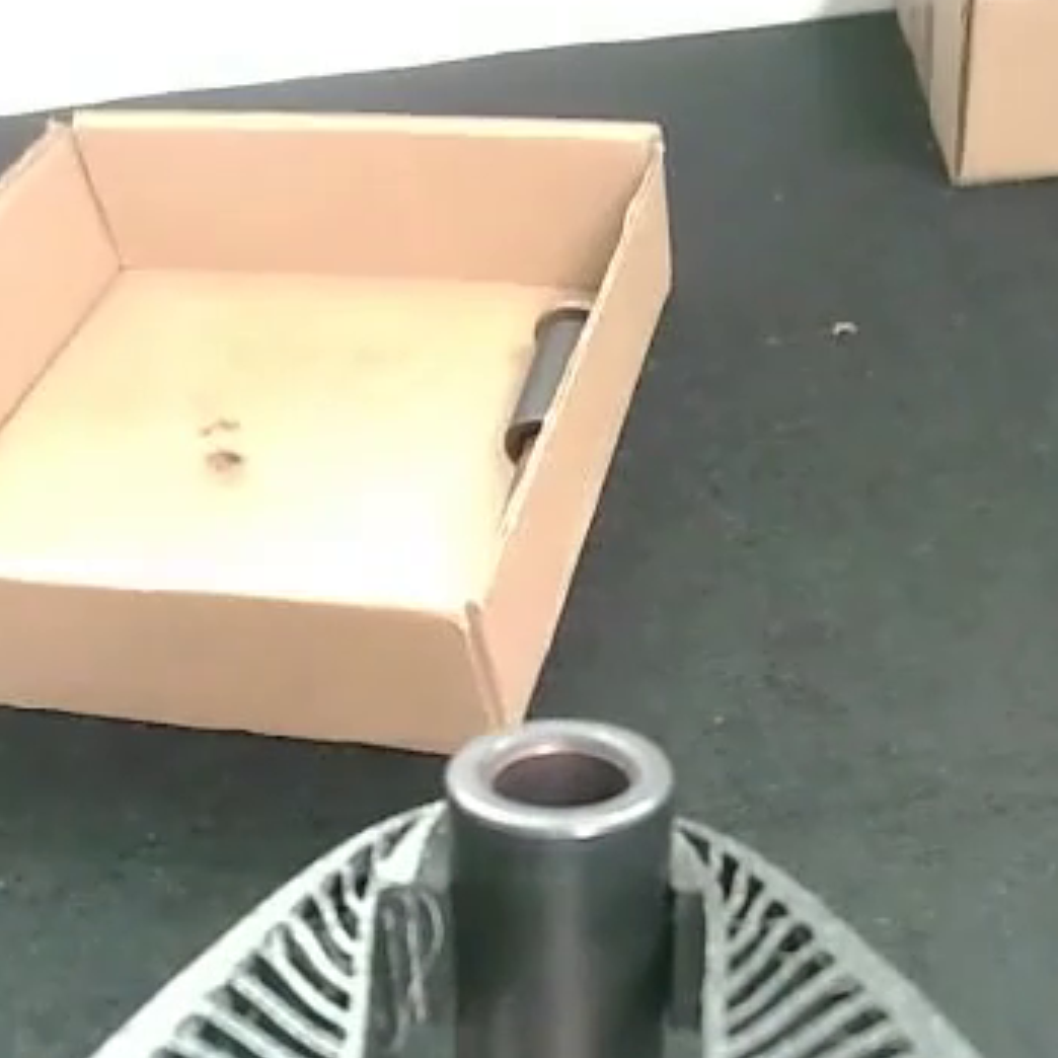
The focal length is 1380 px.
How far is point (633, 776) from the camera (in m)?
0.120
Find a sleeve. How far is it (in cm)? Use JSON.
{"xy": [551, 1013], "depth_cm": 11.8}
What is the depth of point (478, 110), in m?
0.440
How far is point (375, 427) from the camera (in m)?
0.331
